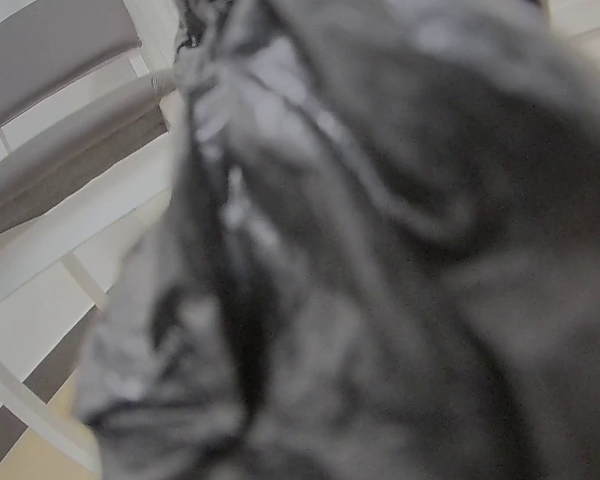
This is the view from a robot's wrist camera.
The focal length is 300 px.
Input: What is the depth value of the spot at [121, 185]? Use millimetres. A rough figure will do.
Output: 234
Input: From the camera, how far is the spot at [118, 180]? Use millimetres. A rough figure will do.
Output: 232
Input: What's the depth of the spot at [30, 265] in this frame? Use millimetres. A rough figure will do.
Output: 216
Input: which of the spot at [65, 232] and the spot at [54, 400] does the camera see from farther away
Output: spot at [54, 400]
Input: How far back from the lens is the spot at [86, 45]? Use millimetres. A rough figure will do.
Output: 421
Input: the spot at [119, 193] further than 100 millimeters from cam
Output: Yes.
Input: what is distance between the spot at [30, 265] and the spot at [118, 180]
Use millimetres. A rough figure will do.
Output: 115
